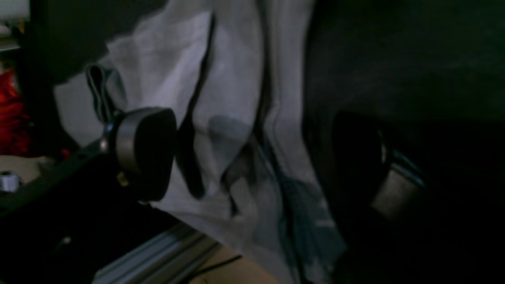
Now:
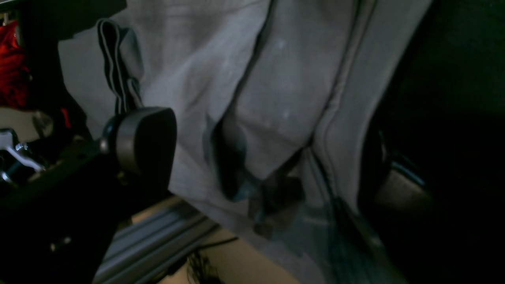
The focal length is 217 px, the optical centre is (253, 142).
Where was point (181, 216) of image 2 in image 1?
[177, 238]
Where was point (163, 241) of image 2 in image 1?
[159, 263]
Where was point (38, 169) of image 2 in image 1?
hidden
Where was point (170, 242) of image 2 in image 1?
[166, 264]
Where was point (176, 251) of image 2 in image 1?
[172, 273]
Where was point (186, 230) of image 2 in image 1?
[182, 251]
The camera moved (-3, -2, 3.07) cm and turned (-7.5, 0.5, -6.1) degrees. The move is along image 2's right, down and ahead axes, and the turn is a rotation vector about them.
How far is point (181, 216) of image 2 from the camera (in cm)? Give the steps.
Match in image 1: (177, 238)
Lens distortion: small
Corrected for the turn = (177, 238) rotated by (7.5, -0.5, 6.1) degrees = (170, 198)
Shift in y = 198 - 216 = -18 px
Pixels from centre = 198 - 142 = 56 px
Depth = (focal length · move down - pixels from centre · move ahead) / shift = (217 · (-2) - 56 · 3.07) / (-18) = (-434 - 171.92) / (-18) = -605.92 / (-18) = 33.7 cm
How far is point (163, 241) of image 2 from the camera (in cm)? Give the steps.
Match in image 1: (159, 263)
Lens distortion: small
Corrected for the turn = (159, 263) rotated by (7.5, -0.5, 6.1) degrees = (152, 219)
Shift in y = 219 - 241 = -22 px
Pixels from centre = 219 - 142 = 77 px
Depth = (focal length · move down - pixels from centre · move ahead) / shift = (217 · (-2) - 77 · 3.07) / (-22) = (-434 - 236.39) / (-22) = -670.39 / (-22) = 30.5 cm
